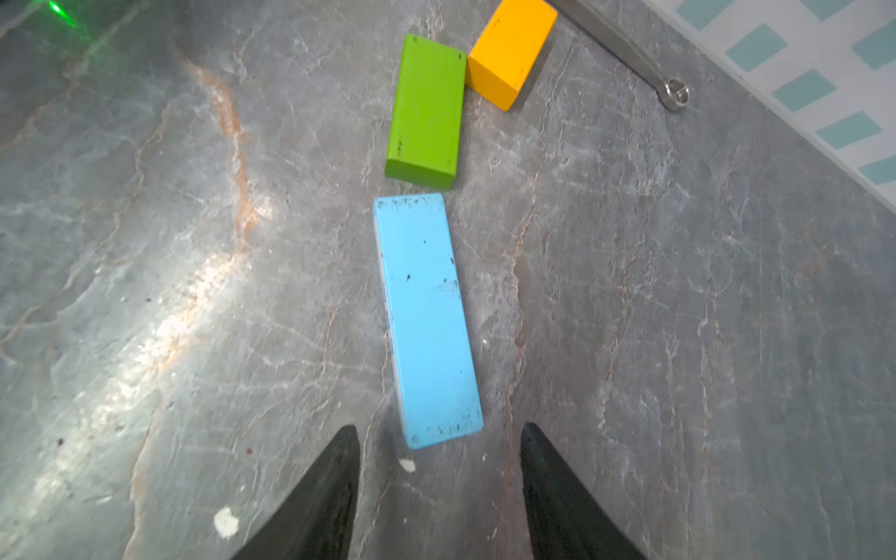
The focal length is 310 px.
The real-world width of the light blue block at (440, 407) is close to 29 mm.
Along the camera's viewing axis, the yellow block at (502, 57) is 153 mm out.
